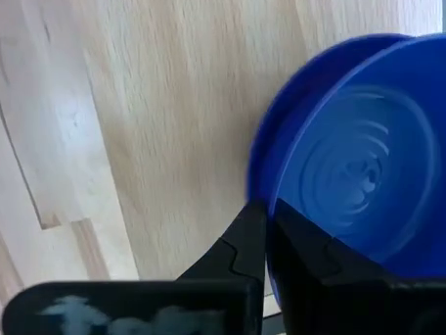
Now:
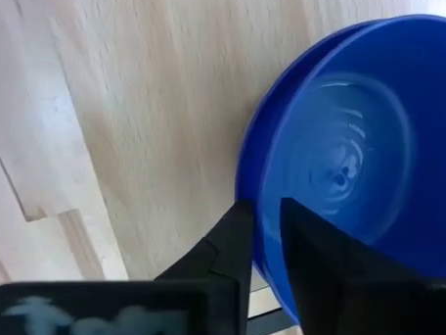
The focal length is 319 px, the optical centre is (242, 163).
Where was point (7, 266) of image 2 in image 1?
[21, 273]
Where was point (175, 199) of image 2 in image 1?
[185, 208]
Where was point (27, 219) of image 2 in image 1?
[43, 227]
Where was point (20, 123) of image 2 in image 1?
[41, 137]
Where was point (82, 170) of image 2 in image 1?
[96, 182]
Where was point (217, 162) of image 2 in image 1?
[224, 175]
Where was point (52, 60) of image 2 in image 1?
[74, 80]
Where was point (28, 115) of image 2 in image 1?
[50, 129]
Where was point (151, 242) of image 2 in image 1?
[161, 247]
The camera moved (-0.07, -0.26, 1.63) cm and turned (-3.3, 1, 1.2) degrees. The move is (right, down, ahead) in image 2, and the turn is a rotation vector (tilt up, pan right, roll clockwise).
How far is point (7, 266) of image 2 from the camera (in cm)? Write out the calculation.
In image 1: (21, 273)
Lens distortion: small
Corrected for the turn = (21, 273) rotated by (3.3, -1, -1.2) degrees = (19, 259)
Shift in x = 19 − 7 = 12 px
Pixels from centre = 19 − 242 = -223 px
Depth = (focal length × move right − pixels from centre × move ahead) / shift = (319 × (-0.07) − (-223) × 1.63) / 12 = (-22.33 − (-363.49)) / 12 = 341.16 / 12 = 28.4 cm
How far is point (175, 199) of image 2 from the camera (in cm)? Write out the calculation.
In image 1: (185, 208)
Lens distortion: small
Corrected for the turn = (185, 208) rotated by (3.3, -1, -1.2) degrees = (180, 191)
Shift in y = 191 − 199 = -8 px, too small to triangulate
Depth ≈ 15.7 cm
